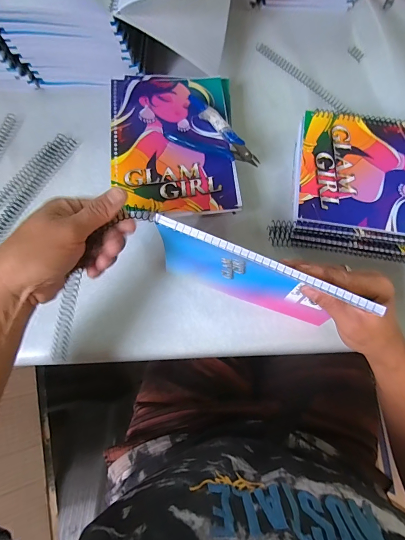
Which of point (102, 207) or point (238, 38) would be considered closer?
point (102, 207)

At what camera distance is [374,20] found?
20.90 inches

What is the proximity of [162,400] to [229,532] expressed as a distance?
272 millimetres

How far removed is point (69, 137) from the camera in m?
0.449

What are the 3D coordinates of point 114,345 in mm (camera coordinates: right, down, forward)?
(-103, 88, 372)

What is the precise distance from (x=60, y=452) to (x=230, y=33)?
104.6 cm

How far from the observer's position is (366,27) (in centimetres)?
52.5

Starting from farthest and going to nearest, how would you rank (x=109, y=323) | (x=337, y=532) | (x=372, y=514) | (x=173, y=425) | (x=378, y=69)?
(x=378, y=69), (x=173, y=425), (x=109, y=323), (x=372, y=514), (x=337, y=532)

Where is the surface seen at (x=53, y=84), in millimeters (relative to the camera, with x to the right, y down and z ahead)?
(-218, -270, 466)

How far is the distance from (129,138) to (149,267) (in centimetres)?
16.1

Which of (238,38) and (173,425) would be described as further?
(238,38)

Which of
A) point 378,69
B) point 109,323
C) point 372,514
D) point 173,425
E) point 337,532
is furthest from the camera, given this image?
point 378,69

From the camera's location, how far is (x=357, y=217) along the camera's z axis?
0.358 meters

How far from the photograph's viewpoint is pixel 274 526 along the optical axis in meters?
0.209

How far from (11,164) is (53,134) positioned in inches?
2.81

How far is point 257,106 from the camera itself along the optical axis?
482 millimetres

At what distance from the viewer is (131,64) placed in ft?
1.400

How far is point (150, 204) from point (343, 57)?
0.411m

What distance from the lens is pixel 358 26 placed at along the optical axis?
524 millimetres

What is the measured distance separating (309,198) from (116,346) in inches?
10.99

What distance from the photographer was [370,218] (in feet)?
1.172

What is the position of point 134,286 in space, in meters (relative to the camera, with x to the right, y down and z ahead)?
(-0.085, 0.021, 0.395)

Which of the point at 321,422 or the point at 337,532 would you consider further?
the point at 321,422
